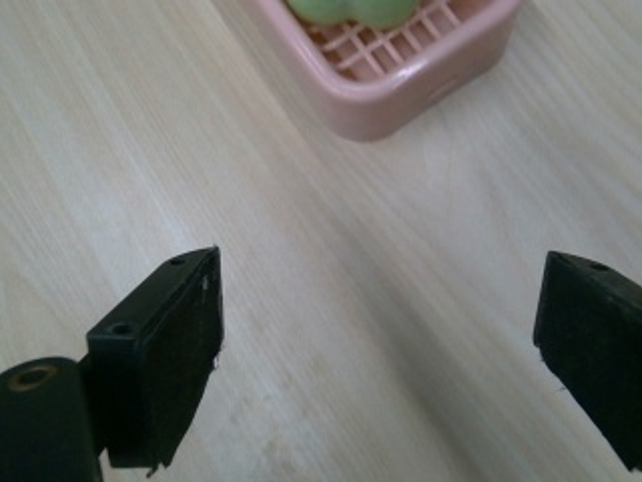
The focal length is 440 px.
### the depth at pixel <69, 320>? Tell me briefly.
Along the camera's viewing axis, pixel <69, 320> is 18.4 cm out.

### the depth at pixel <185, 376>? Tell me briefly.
Along the camera's viewing axis, pixel <185, 376> is 7.9 cm out.

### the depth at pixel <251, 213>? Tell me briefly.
Along the camera's viewing axis, pixel <251, 213> is 18.0 cm out.

